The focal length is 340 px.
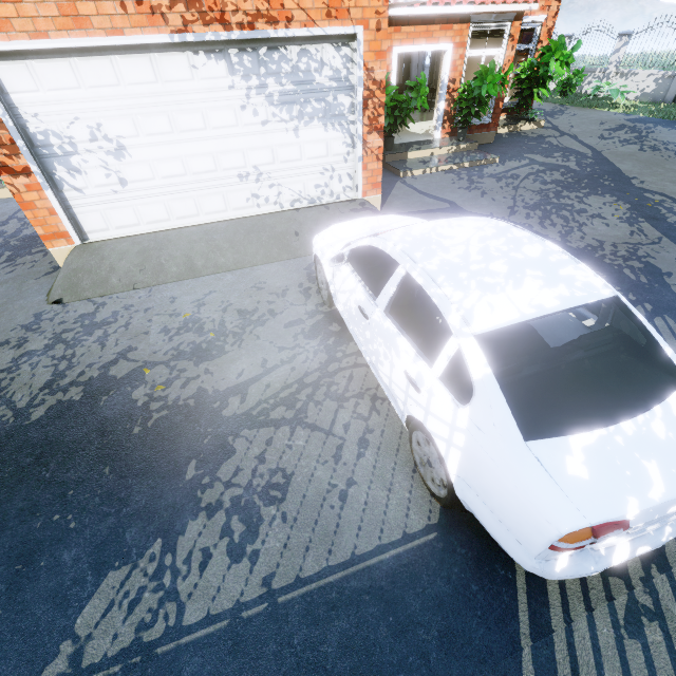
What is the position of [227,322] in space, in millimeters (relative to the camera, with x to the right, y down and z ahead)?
(-1457, -202, 4461)

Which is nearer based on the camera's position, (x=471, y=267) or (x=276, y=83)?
(x=471, y=267)

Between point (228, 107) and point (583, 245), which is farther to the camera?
point (583, 245)

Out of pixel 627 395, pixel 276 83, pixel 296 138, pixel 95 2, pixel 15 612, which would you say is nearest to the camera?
pixel 627 395

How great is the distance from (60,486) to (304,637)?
235 centimetres

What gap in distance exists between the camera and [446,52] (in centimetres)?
920

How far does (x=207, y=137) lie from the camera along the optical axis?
215 inches

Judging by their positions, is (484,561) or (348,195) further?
(348,195)

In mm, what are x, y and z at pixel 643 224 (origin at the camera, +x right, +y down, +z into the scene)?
(5573, -2069, 6160)

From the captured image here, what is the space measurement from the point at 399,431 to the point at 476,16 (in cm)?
1131

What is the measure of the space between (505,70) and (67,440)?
13415 millimetres

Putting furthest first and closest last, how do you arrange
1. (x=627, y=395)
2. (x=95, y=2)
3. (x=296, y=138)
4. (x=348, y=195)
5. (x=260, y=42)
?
(x=348, y=195) → (x=296, y=138) → (x=260, y=42) → (x=95, y=2) → (x=627, y=395)

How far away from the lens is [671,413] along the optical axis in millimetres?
1918

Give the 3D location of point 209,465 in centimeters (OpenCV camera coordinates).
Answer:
(-112, 111, 294)

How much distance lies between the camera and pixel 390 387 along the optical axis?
298 cm

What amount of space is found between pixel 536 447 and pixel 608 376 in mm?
832

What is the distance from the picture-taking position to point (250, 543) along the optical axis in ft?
8.09

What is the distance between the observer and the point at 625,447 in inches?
70.1

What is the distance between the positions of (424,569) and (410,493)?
0.52 m

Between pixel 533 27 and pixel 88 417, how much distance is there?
54.9 ft

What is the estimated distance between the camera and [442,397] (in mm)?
2188

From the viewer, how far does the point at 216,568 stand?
235 cm

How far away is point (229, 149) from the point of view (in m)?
5.66
